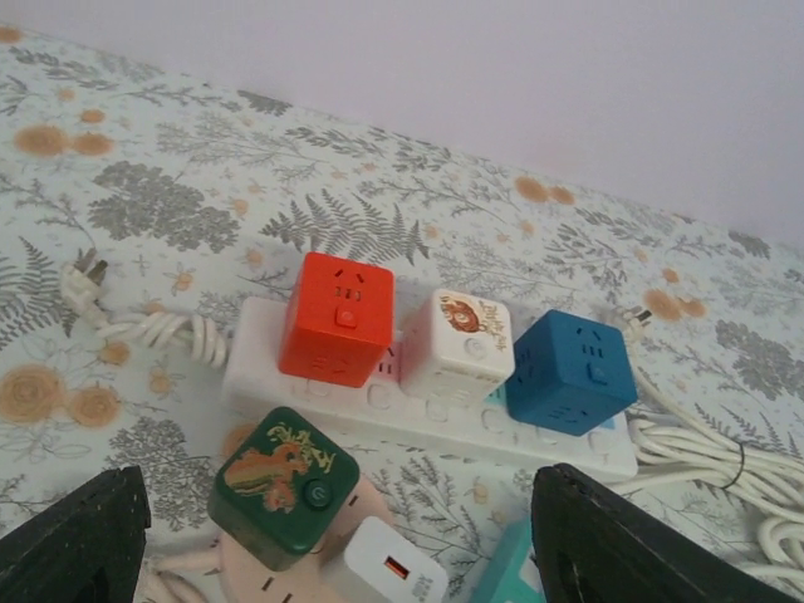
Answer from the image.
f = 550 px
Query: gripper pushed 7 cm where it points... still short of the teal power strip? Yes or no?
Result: yes
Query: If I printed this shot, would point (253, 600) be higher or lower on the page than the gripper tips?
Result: lower
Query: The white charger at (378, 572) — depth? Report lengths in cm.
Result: 25.5
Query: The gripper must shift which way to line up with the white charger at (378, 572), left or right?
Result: right
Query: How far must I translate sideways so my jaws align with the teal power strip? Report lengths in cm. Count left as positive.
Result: -10.7
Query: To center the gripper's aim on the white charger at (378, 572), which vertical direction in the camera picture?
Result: down
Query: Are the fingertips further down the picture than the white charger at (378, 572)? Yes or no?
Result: no
